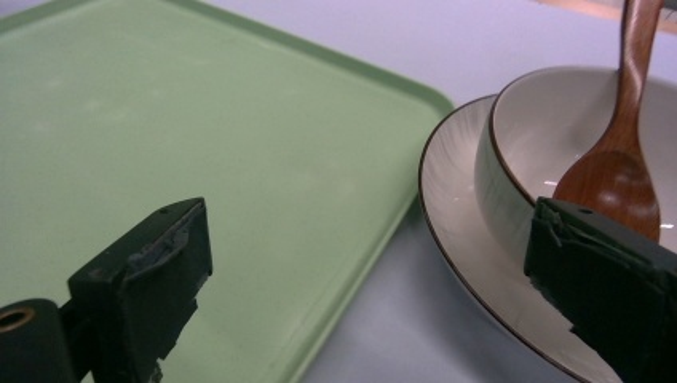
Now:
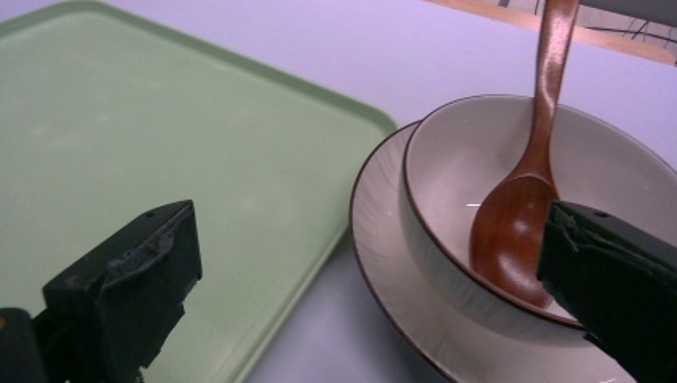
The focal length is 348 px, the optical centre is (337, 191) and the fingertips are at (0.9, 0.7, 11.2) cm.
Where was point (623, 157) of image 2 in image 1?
out of view
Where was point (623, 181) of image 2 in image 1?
out of view
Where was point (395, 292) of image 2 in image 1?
[468, 268]
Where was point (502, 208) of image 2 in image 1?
[582, 183]
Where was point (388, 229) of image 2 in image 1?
[456, 207]
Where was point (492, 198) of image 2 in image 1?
[572, 173]
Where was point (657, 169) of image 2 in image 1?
out of view
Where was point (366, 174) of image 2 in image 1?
[431, 150]
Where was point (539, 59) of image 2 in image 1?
[624, 29]
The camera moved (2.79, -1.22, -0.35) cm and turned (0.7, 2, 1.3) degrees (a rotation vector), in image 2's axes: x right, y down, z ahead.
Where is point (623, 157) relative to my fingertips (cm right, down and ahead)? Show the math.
Match in image 1: out of view, so can't triangulate
Estimated depth ≈ 15.5 cm
Right of the camera ≈ 12.9 cm
Down from the camera ≈ -1.5 cm
Offset = (right, down, depth) − fingertips = (12.9, -1.5, 15.5) − (0.9, 0.7, 11.2) = (12.0, -2.2, 4.3) cm
Between the fingers? no
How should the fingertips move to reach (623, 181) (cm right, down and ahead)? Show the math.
Match in image 1: out of view, so can't triangulate
Estimated depth ≈ 15.6 cm
Right of the camera = (x − centre x) × depth / focal length = (623 − 337) × 15.6 / 348 = 12.8 cm
Down from the camera = (y − centre y) × depth / focal length = (181 − 191) × 15.6 / 348 = -0.4 cm
Offset = (right, down, depth) − fingertips = (12.8, -0.4, 15.6) − (0.9, 0.7, 11.2) = (11.9, -1.1, 4.4) cm
Between the fingers? no
